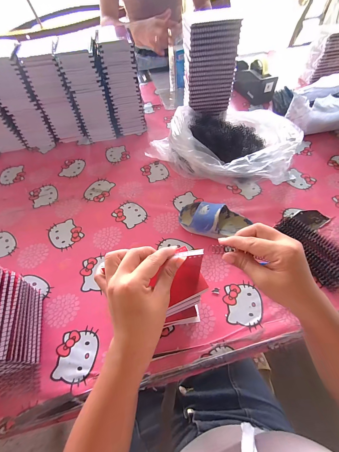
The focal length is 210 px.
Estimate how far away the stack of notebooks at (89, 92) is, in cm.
65.9
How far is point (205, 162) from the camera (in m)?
0.566
